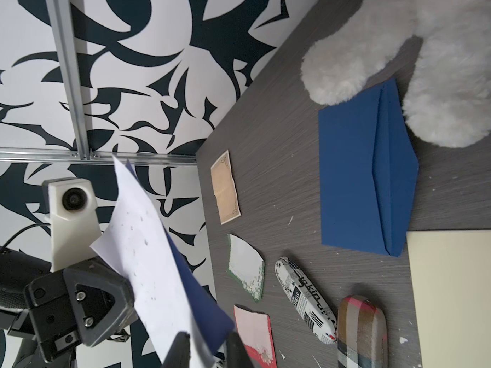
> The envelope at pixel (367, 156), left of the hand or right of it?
right
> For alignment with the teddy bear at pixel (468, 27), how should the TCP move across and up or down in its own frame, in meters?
right by 0.211 m, then up by 0.124 m
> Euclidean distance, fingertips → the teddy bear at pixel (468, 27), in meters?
0.303 m
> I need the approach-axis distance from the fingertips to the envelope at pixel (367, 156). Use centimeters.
27.9 cm
